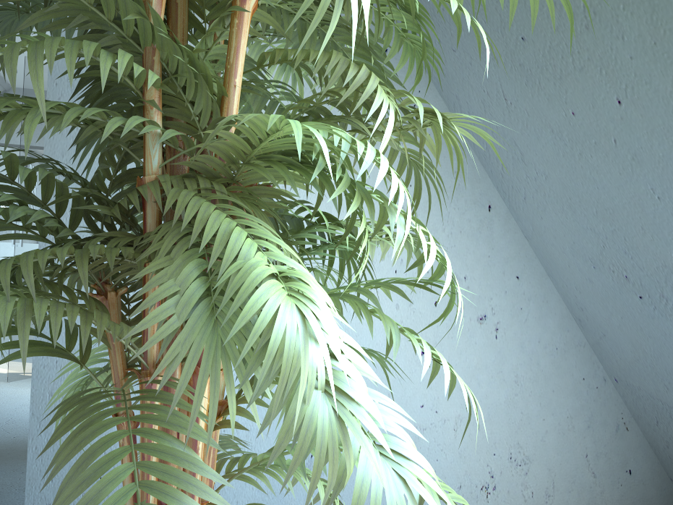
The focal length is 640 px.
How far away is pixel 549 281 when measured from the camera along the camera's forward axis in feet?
7.25

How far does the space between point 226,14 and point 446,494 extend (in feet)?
2.20

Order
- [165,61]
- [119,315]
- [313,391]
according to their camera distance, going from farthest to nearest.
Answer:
[119,315]
[165,61]
[313,391]

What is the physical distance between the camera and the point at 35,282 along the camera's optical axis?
2.64ft

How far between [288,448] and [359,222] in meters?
0.36

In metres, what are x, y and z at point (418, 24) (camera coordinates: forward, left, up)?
(1.00, -0.13, 0.35)

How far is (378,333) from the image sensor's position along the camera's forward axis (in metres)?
2.05

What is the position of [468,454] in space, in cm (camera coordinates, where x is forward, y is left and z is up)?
(213, -44, -67)

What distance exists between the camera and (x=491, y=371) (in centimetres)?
215

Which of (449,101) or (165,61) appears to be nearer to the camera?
(165,61)

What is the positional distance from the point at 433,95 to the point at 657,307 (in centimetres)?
94

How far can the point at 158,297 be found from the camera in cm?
62

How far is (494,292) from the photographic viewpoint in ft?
7.07

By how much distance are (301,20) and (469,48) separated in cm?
95

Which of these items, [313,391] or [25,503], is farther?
[25,503]

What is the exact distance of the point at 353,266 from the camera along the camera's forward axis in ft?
3.45

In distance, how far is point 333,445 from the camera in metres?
0.56

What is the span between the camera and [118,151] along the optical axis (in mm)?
870

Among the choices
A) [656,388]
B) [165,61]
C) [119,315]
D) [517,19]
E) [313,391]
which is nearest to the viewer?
[313,391]

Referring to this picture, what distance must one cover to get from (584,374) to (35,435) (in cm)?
177

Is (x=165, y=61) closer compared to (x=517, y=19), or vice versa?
(x=165, y=61)

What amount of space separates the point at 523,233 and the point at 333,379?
1.72 metres

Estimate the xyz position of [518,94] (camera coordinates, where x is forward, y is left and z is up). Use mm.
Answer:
(1748, -496, 430)
